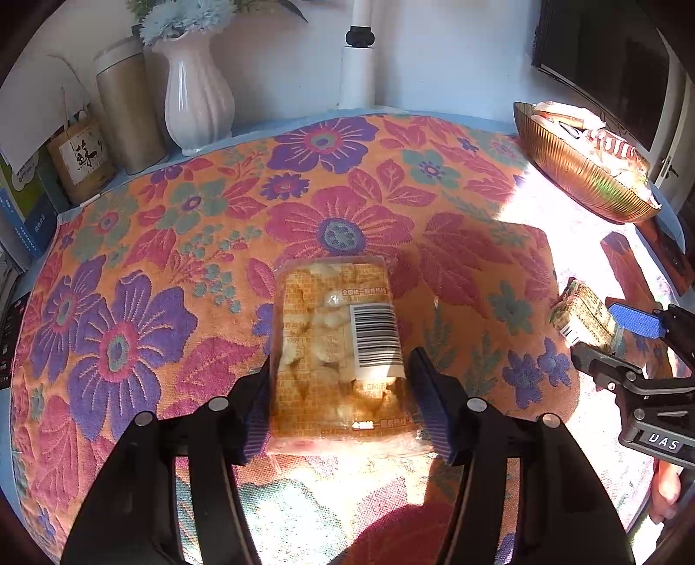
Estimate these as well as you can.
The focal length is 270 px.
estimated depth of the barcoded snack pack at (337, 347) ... 9.5 cm
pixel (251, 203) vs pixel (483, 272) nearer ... pixel (483, 272)
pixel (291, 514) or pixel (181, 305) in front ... pixel (291, 514)
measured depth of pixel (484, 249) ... 17.3 cm
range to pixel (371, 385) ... 8.7 cm
